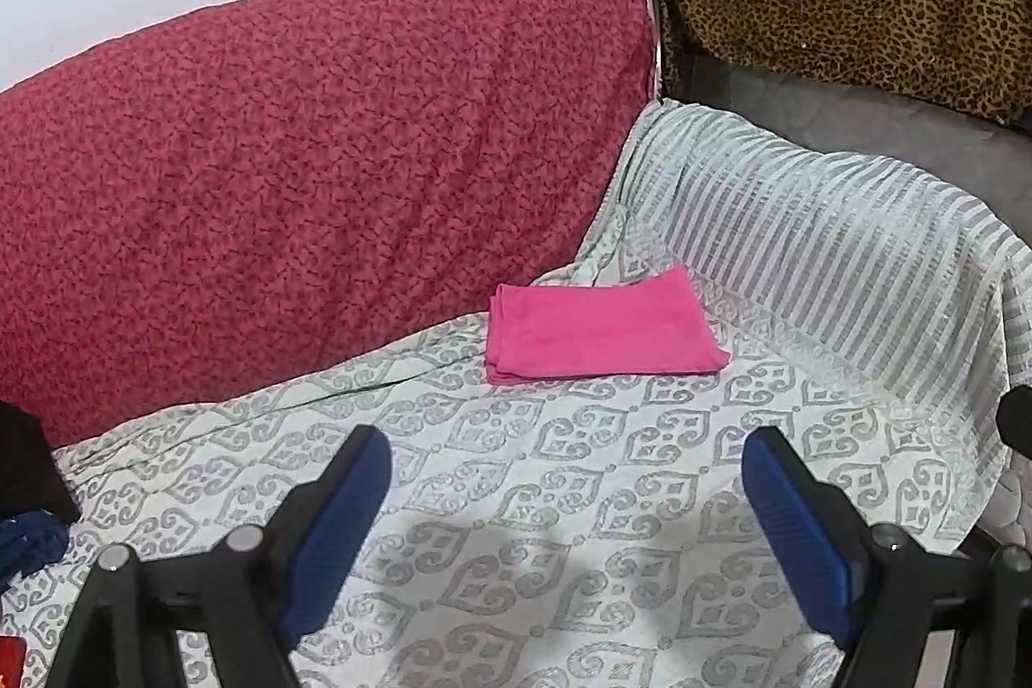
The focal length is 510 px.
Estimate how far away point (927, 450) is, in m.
0.428
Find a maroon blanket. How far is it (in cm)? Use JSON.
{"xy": [230, 200], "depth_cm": 49.2}
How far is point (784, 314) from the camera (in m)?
0.605
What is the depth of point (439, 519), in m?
0.426
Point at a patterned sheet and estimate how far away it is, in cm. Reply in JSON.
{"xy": [566, 610], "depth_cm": 34.1}
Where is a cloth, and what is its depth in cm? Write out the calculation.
Position in the image: (648, 327)
Opposite edges: (489, 331), (705, 319)
Size in pixels = √((705 − 489)² + (331 − 319)²) = 216 px
Real size ≈ 28.6 cm
Depth = focal length × real size / size in pixels = 510 × 28.6 / 216 = 67.5 cm
